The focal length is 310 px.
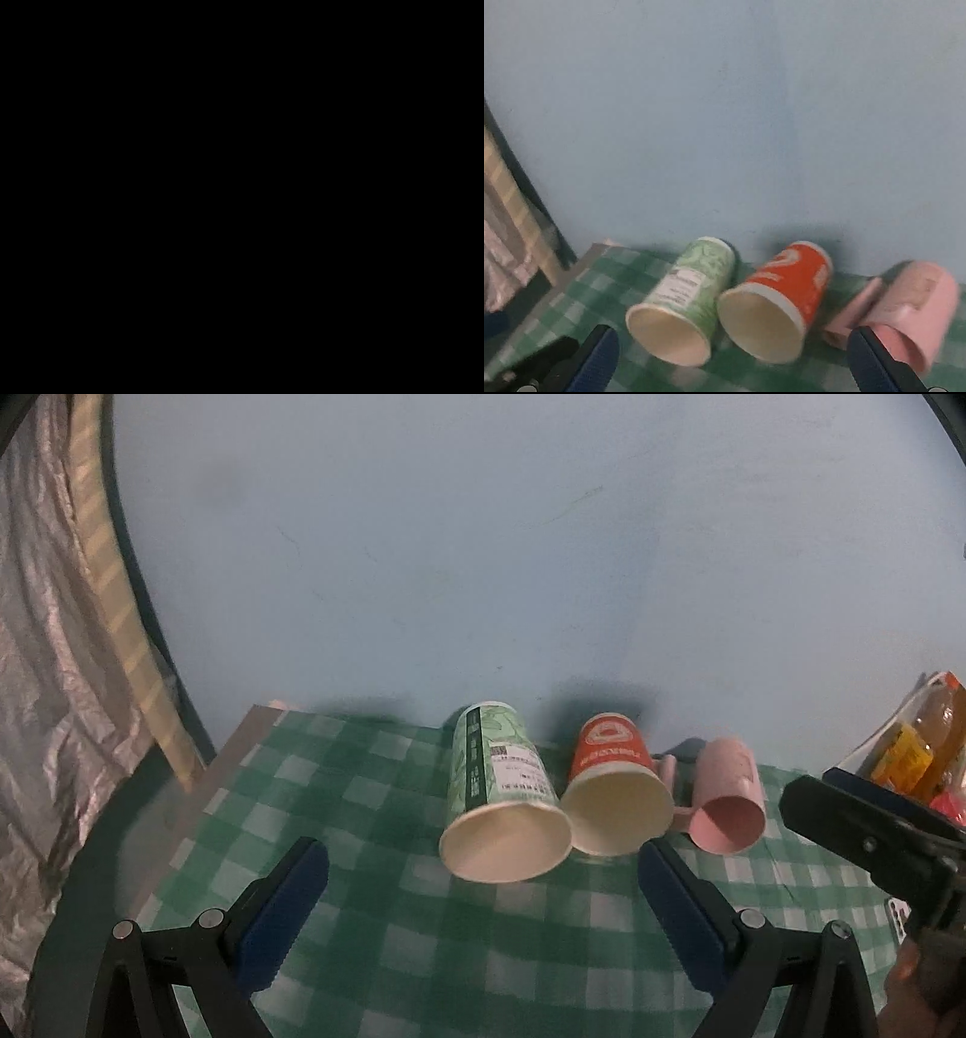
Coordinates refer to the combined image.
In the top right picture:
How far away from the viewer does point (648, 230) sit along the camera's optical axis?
1.465 feet

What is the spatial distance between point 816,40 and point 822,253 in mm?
205

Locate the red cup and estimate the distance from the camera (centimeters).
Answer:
(778, 306), 23.1 centimeters

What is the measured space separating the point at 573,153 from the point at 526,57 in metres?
0.172

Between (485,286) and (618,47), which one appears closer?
(618,47)

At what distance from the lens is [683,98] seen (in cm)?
31.7

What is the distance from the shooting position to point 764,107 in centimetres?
28.6

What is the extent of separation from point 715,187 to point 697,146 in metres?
0.052

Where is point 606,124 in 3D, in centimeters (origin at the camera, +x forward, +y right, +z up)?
(37.6, -15.0, 9.6)

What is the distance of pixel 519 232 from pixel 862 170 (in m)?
0.571

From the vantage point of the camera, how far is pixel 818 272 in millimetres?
282

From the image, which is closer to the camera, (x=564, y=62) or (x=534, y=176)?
(x=564, y=62)

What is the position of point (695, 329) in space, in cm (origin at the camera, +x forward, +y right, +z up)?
(25.3, -2.7, -11.4)

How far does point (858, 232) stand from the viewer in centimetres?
30.4

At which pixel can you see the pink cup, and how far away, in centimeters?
[915, 306], 19.8 centimeters

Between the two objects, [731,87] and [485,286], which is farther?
[485,286]

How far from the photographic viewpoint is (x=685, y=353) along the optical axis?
0.273 metres

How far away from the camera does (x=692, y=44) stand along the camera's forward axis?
0.279 metres

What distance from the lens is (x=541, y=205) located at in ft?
1.788
